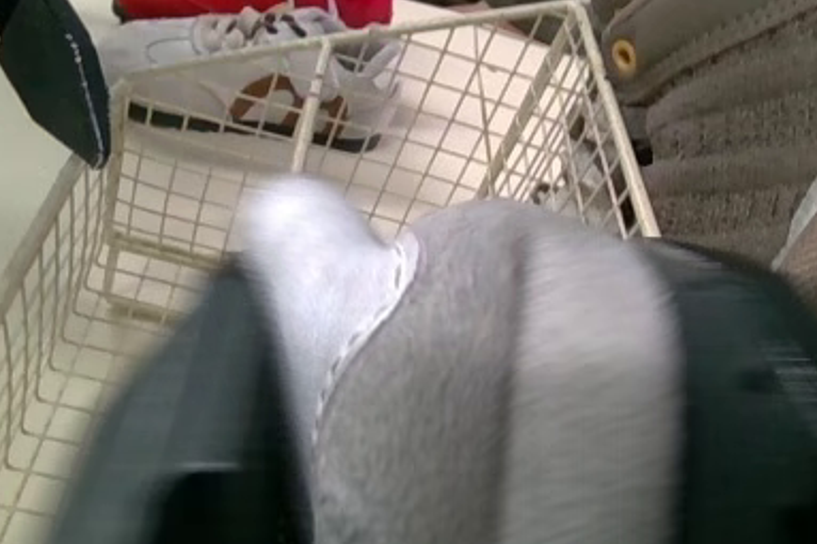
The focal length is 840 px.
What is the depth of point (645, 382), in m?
0.06
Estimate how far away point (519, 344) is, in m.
0.06
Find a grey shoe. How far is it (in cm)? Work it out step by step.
Location: (478, 406)
Edge pixels: (293, 401), (679, 413)
Span in pixels = √((679 − 293)² + (413 − 401)²) = 386 px
Real span ≈ 2.9 cm
Depth = focal length × real span / span in pixels = 840 × 2.9 / 386 = 6.3 cm
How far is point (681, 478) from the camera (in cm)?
6.1
